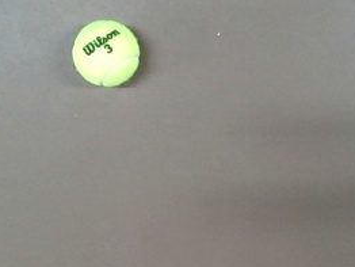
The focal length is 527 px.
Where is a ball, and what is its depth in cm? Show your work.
Location: (107, 53)
Endpoints: (72, 49), (141, 56)
Apparent size = √((141 - 72)² + (56 - 49)²) = 69 px
True size ≈ 6.9 cm
Depth = focal length · true size / apparent size = 527 · 6.9 / 69 = 52.7 cm
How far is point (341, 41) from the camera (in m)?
0.590
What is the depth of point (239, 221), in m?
0.620
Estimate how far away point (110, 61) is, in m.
0.526
